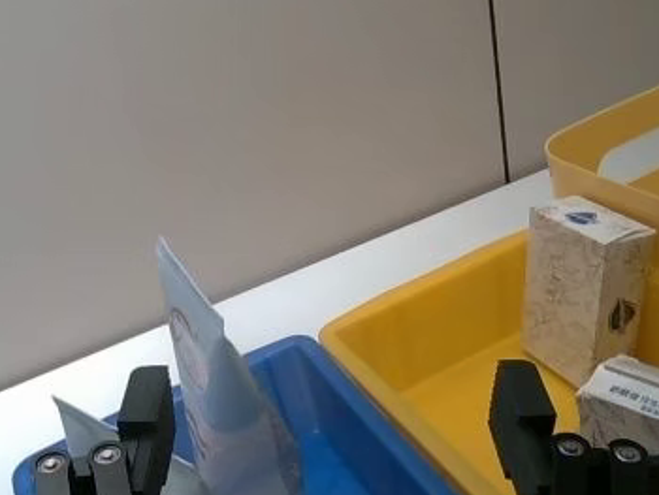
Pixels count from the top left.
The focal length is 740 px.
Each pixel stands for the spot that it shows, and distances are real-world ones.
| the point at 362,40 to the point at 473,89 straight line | 12.8 centimetres. |
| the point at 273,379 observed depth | 41.7 centimetres. |
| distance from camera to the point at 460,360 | 48.3 centimetres. |
